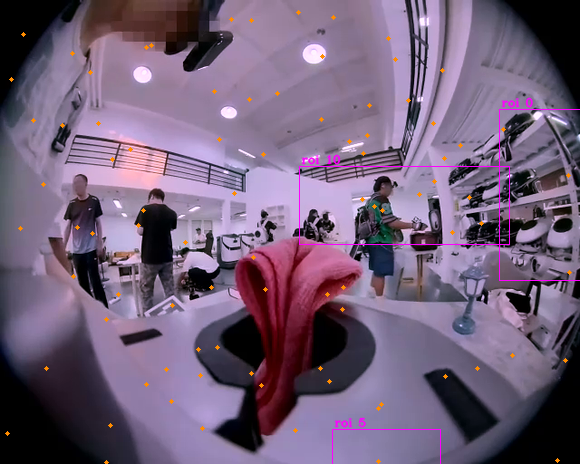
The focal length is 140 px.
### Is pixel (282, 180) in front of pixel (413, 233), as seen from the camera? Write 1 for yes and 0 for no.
0

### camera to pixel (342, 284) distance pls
0.08 m

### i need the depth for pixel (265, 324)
0.07 m

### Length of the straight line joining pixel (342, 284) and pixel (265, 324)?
0.05 m

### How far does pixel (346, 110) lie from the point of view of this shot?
3.87 m

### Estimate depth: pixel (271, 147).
5.82 m

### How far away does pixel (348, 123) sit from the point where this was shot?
4.45 m

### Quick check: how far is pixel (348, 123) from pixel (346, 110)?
0.65 m

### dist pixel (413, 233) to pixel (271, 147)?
6.35 m

